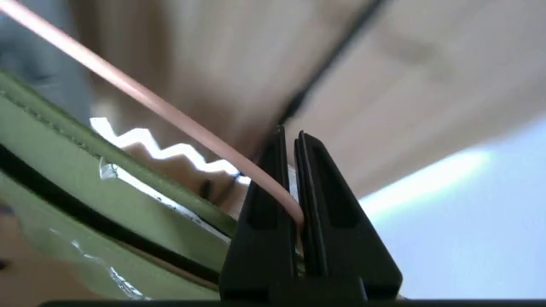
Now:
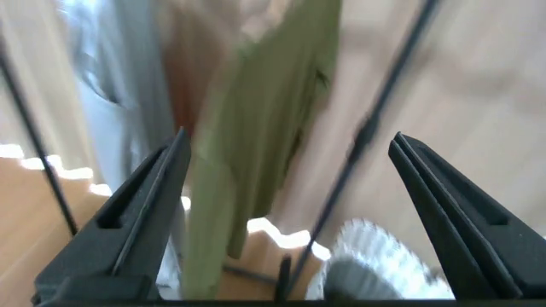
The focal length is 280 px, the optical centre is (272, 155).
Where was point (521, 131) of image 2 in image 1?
[414, 96]
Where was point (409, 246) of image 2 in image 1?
hidden
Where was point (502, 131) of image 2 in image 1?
[400, 93]
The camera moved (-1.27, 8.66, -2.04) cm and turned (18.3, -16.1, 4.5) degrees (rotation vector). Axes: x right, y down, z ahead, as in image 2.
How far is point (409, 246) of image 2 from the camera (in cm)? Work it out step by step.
Match in image 1: hidden, so can't triangulate
Depth by eye ≈ 90.9 cm
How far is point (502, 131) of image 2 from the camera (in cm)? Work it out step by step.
Match in image 1: (400, 93)
Lens distortion: small
Without the rotation = (400, 93) rotated by (-18.3, 16.1, -4.5) degrees = (504, 166)
Shift in y = 166 - 131 = 35 px
Pixels from centre = 166 - 155 = 11 px
Depth = (focal length * move down - pixels from centre * move ahead) / shift = (280 * 8.66 - 11 * (-2.04)) / 35 = (2424.8 - (-22.44)) / 35 = 2447.24 / 35 = 69.9 cm
